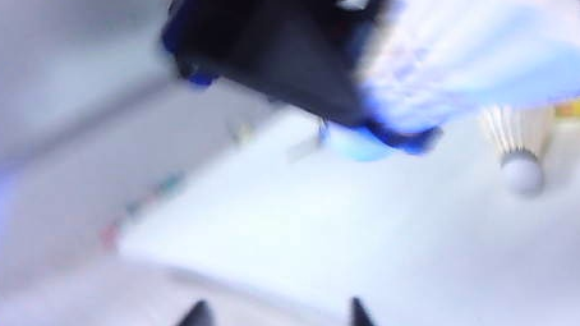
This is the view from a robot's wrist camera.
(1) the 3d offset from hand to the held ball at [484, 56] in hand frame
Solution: Right: 1.7 inches, up: 0.4 inches, forward: 2.5 inches
